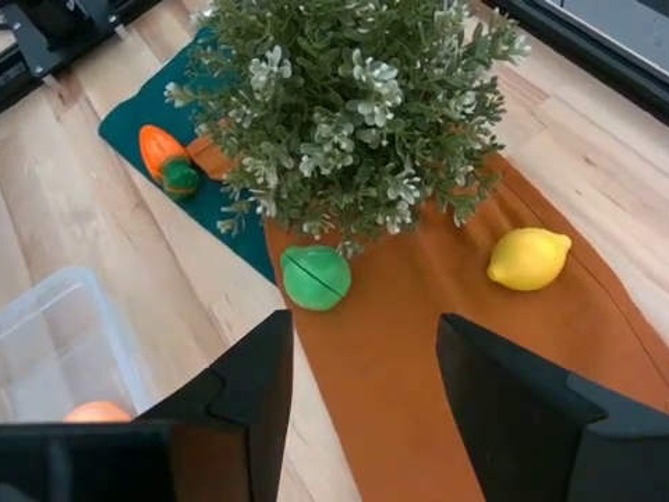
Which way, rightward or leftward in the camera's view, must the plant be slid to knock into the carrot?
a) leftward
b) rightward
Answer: a) leftward
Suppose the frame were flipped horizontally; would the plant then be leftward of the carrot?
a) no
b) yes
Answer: b) yes
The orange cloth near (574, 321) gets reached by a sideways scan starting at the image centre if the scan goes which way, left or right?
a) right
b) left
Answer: a) right
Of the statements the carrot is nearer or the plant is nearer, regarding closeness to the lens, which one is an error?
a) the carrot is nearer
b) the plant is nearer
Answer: a) the carrot is nearer
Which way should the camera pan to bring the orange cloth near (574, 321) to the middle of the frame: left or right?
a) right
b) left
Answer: a) right
